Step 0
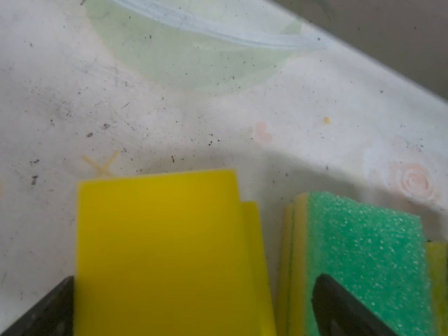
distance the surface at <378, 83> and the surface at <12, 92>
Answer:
My estimate is 11.7 in.
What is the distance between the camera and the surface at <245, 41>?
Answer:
Roughly 8.1 in from the viewpoint.
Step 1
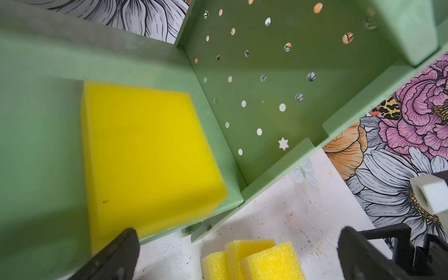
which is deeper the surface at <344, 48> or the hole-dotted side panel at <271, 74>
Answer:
The hole-dotted side panel at <271, 74>.
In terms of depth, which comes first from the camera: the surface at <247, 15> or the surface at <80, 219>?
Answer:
The nearer one is the surface at <80, 219>.
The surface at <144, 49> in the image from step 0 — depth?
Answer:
Approximately 7.0 in.
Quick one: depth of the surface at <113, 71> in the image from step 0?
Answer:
Around 6.6 in.
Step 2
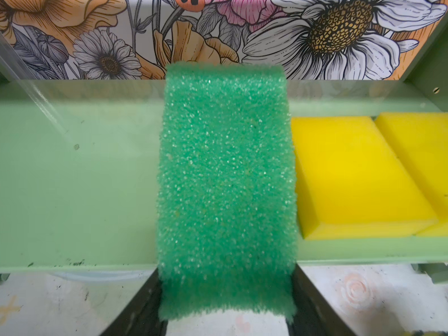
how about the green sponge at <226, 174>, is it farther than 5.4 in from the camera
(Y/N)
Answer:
N
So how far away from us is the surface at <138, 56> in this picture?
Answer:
About 15.0 in from the camera.
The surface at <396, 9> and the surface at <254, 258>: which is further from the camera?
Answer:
I'd go with the surface at <396, 9>.
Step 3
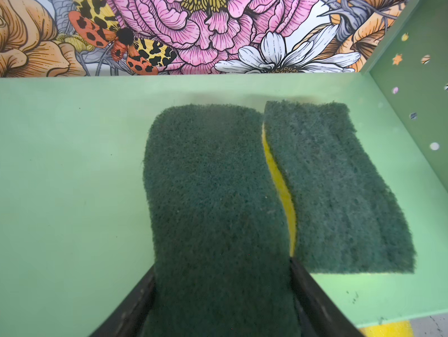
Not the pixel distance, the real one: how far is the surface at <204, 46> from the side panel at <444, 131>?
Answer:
My estimate is 12.8 in.
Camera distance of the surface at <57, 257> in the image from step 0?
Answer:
About 5.2 in from the camera.
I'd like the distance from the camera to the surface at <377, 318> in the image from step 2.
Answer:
Roughly 8.0 in.
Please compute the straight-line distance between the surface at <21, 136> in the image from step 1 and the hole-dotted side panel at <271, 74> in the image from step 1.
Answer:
About 6.4 in.
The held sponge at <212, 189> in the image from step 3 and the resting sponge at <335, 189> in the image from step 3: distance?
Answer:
About 3.0 in, straight-line.
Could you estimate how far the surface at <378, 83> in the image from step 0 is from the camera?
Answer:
Close to 9.2 in.
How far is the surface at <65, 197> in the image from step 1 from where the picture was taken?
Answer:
Its depth is about 4.6 in.
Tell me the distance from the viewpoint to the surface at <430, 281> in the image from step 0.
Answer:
Maybe 5.6 in.
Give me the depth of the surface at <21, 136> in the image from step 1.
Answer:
Somewhere near 4.8 in.
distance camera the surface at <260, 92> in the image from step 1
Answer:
The depth is 6.8 in.
